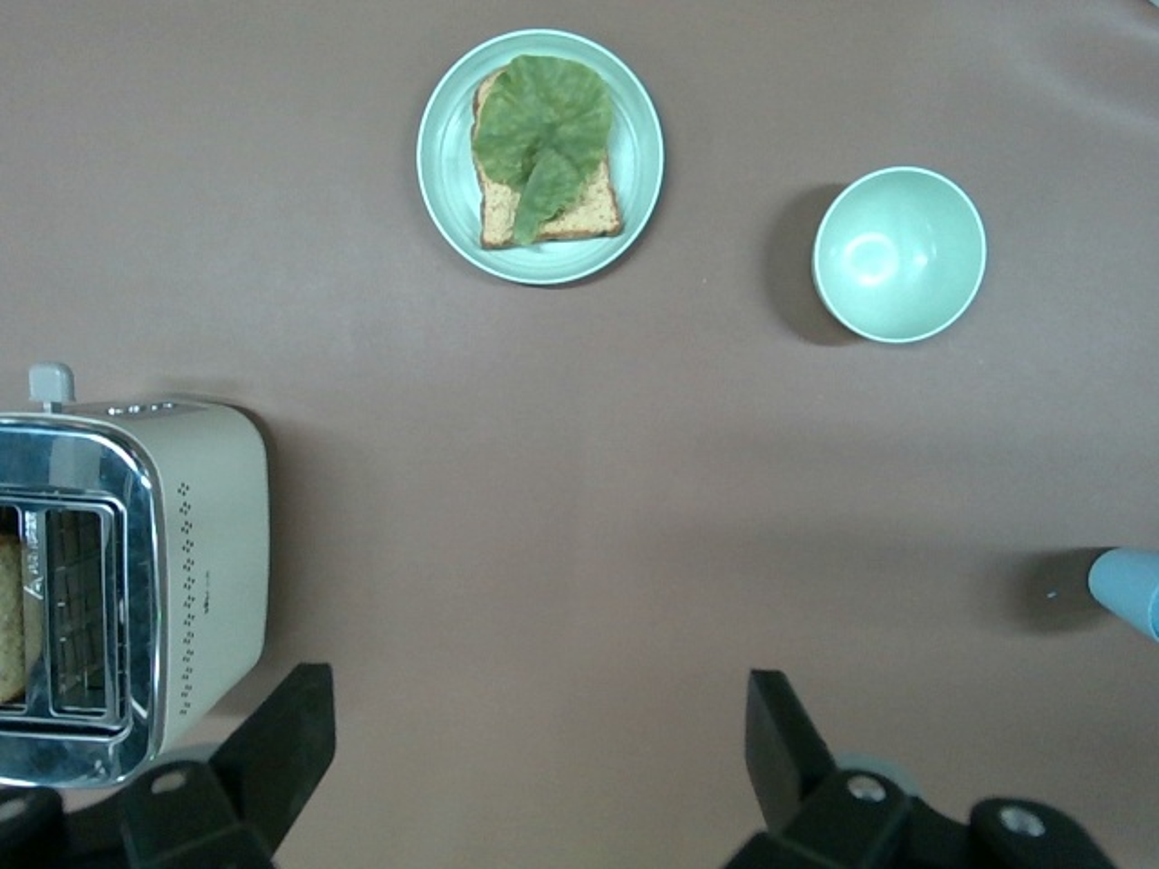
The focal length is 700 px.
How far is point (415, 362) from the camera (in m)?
0.608
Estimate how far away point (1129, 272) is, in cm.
59.9
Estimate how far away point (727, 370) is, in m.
0.609
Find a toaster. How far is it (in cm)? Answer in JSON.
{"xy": [201, 563], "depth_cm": 49.8}
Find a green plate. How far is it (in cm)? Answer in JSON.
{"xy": [444, 152], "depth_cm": 57.1}
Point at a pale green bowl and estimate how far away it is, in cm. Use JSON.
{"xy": [900, 254], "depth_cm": 58.6}
